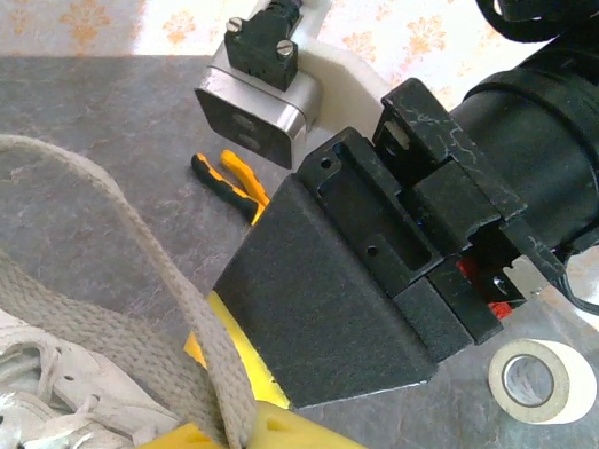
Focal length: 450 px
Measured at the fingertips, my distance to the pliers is 32 centimetres.
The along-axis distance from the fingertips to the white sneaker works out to 4 centimetres.
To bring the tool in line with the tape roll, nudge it right.
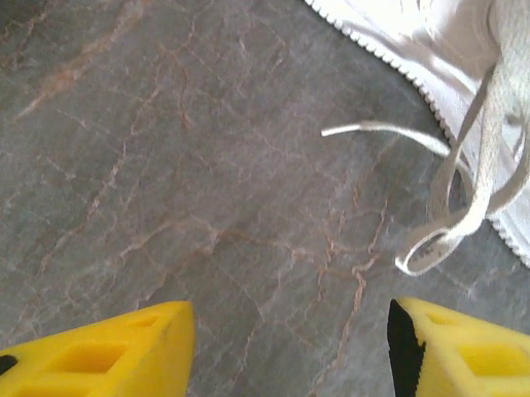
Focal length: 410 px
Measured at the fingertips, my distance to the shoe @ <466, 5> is 11 centimetres.
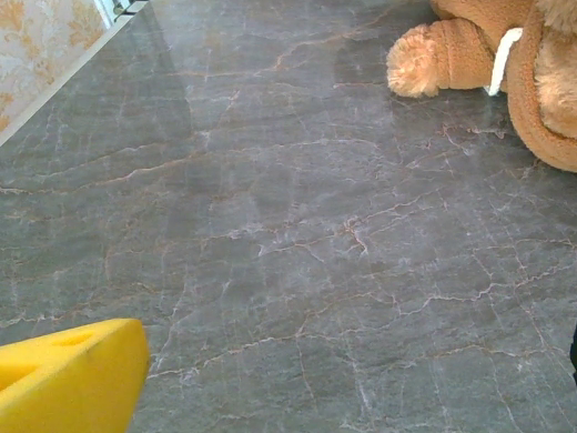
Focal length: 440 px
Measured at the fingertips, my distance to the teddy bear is 18 centimetres.
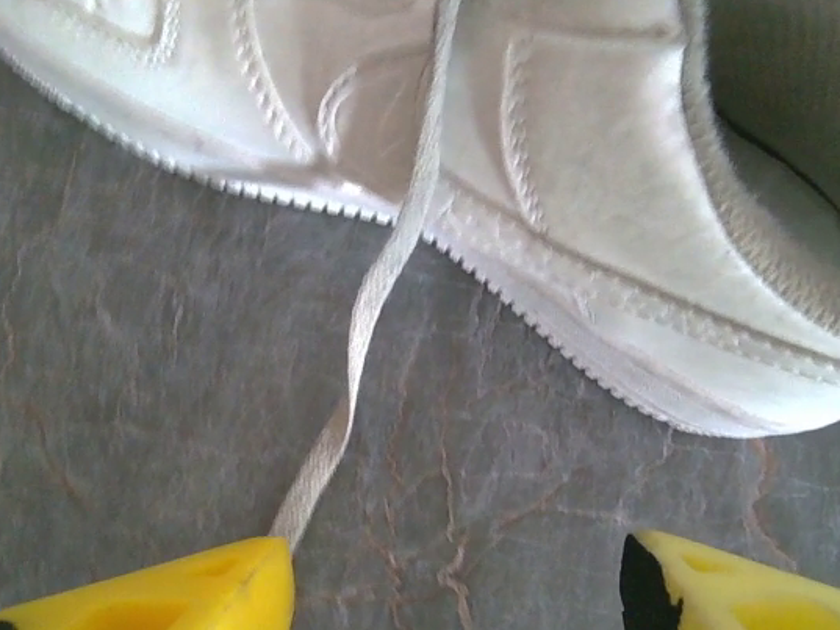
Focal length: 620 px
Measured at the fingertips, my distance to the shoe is 7 centimetres.
